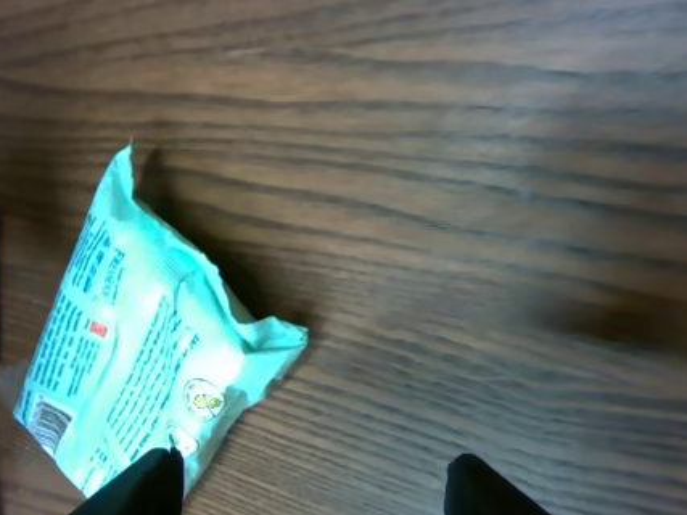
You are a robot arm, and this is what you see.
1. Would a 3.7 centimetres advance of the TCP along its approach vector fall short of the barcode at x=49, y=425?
Yes
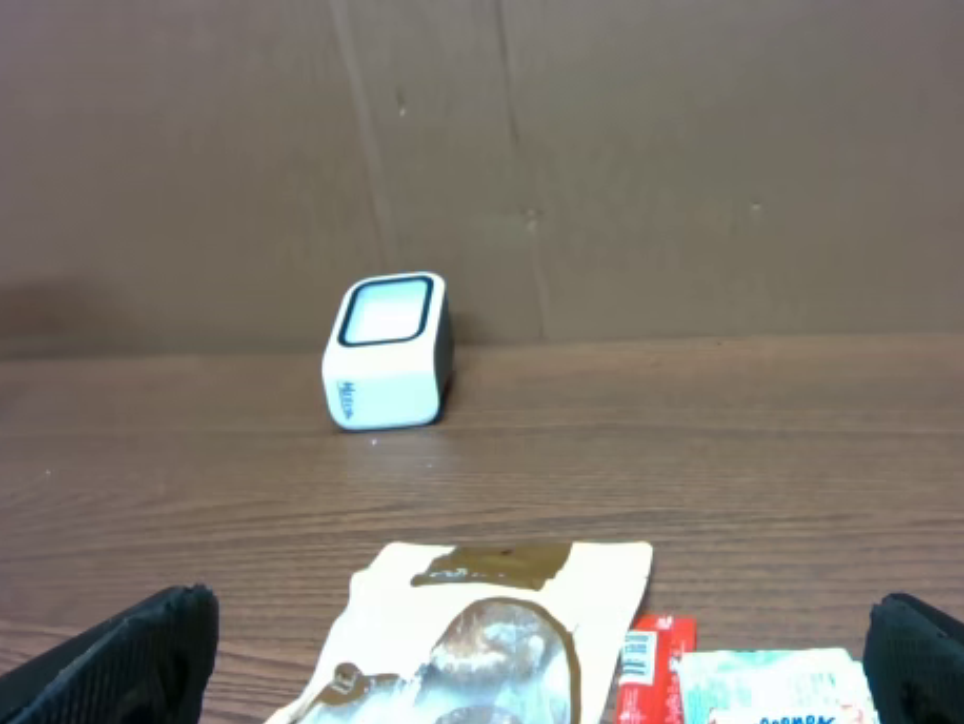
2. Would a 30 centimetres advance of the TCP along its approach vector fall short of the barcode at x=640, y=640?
No
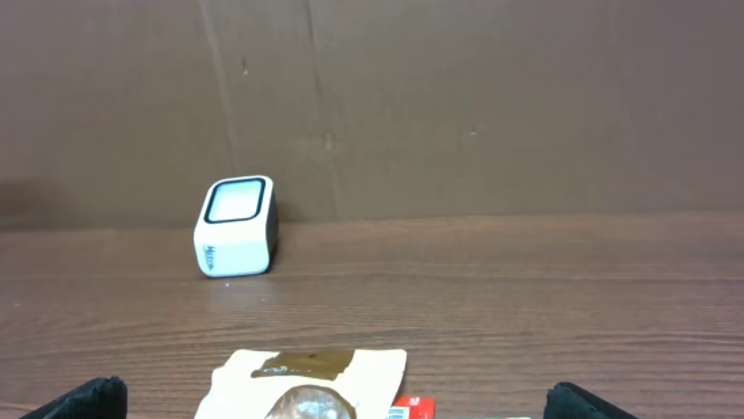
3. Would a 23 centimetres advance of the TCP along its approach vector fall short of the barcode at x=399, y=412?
No
